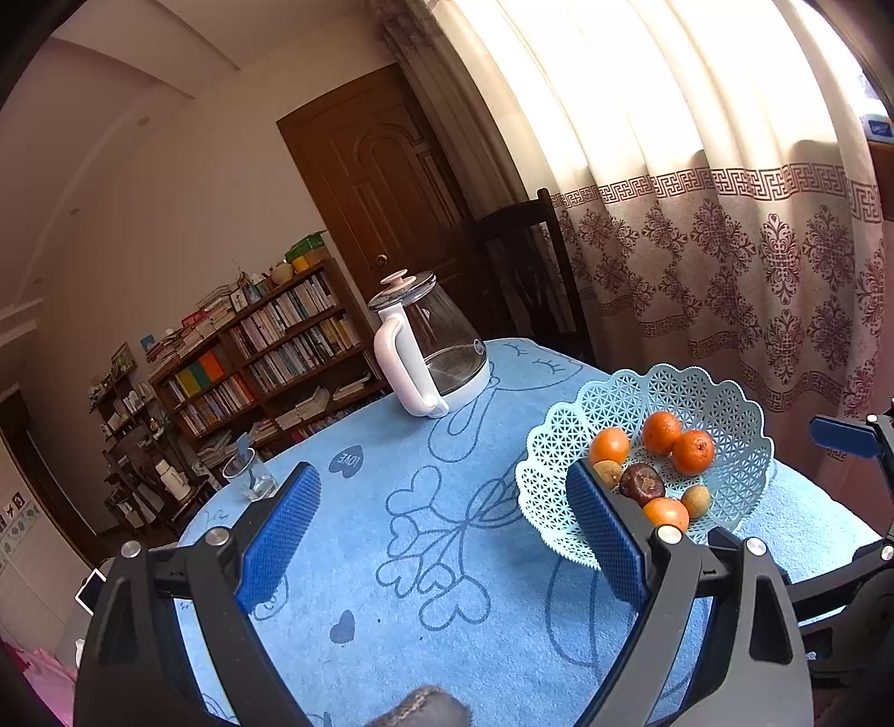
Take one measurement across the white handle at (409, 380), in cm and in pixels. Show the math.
Real size ≈ 13.2 cm
Edges: (382, 325), (426, 415)
Size in pixels = sqrt((426 - 382)^2 + (415 - 325)^2) = 100 px
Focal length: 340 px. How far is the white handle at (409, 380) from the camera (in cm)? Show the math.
Distance from the camera = focal length * real size / size in pixels = 340 * 13.2 / 100 = 44.9 cm
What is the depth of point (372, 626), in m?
0.236
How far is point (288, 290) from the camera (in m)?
1.798
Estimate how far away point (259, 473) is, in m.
0.494
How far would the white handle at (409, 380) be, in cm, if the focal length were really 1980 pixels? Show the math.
Distance from the camera = focal length * real size / size in pixels = 1980 * 13.2 / 100 = 261.4 cm
